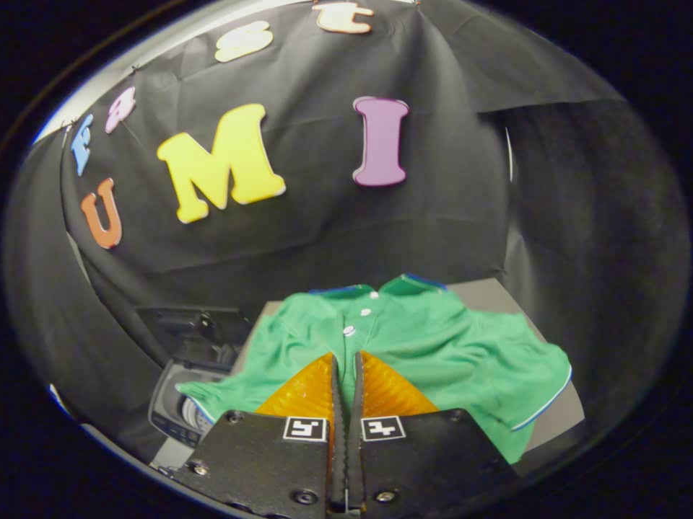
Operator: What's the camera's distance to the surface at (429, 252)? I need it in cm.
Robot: Roughly 70 cm
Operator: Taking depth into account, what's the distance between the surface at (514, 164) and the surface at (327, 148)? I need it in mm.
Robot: Roughly 509 mm
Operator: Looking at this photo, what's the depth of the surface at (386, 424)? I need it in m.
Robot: Roughly 0.06 m
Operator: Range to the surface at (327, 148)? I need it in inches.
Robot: Roughly 21 in
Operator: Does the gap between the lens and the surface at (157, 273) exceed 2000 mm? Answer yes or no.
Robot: No
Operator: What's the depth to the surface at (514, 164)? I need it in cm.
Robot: Roughly 45 cm
